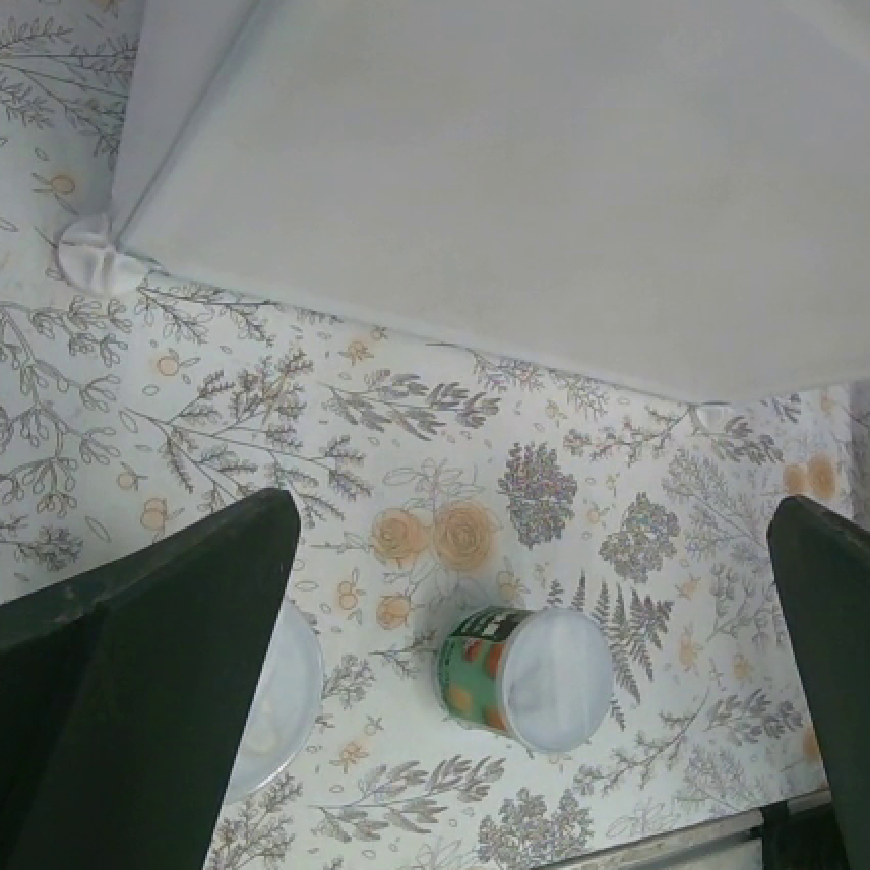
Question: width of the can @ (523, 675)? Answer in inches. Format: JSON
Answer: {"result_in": 2.4}

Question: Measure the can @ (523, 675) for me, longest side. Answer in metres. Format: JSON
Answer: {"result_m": 0.090}

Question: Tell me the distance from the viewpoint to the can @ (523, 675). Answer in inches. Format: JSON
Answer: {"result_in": 14.6}

